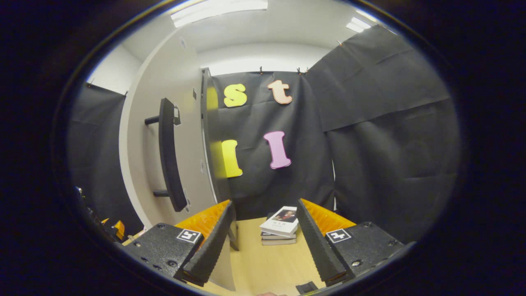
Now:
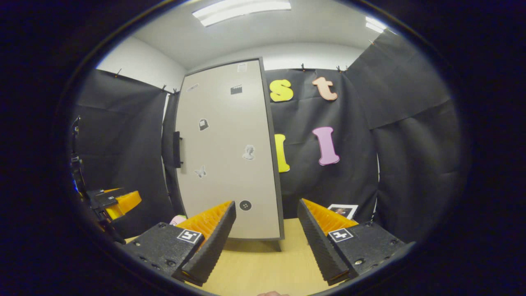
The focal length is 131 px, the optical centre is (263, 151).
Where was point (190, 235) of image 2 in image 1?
on the gripper
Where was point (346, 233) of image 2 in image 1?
on the gripper
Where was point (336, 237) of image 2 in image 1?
on the gripper
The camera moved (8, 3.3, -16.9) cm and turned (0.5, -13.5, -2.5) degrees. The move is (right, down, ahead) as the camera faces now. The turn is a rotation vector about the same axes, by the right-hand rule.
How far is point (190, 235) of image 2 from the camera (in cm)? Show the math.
Same point in image 1: it moves with the camera, so can't triangulate
Estimated depth: about 6.4 cm
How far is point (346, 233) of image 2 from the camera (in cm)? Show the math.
Same point in image 1: it moves with the camera, so can't triangulate
Estimated depth: about 6.2 cm
